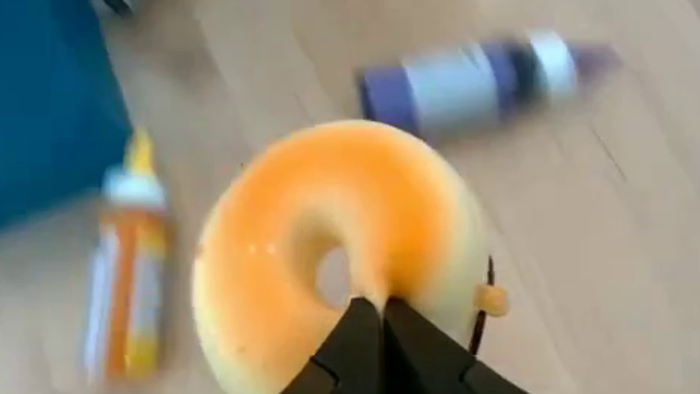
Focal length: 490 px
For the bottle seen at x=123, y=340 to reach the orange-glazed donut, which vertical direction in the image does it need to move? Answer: Up.
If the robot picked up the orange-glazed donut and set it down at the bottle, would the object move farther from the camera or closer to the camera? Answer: Farther.
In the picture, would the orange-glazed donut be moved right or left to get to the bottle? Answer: Left.
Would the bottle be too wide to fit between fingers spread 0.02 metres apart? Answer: Yes.
